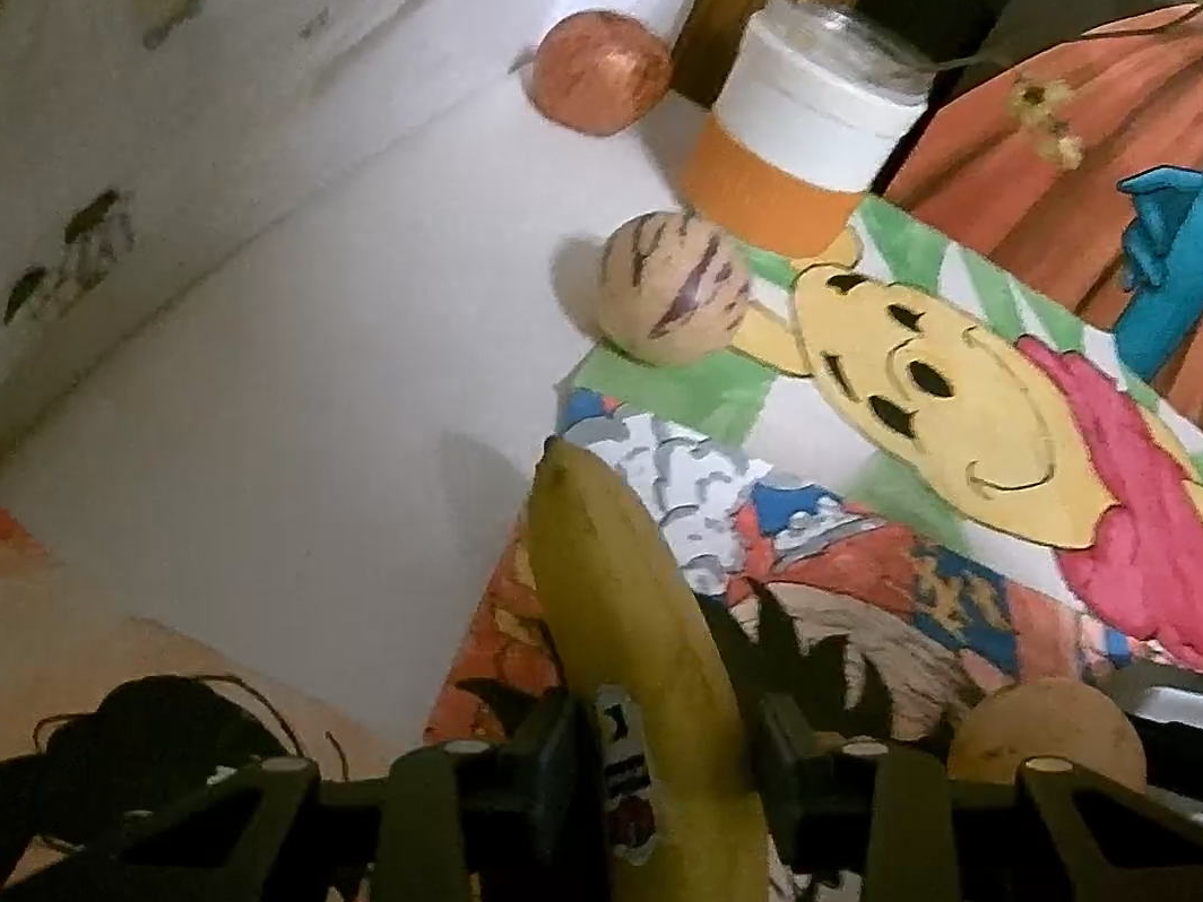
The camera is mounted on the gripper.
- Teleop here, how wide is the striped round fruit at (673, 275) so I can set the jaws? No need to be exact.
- about 5cm
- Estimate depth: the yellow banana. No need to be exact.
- about 15cm
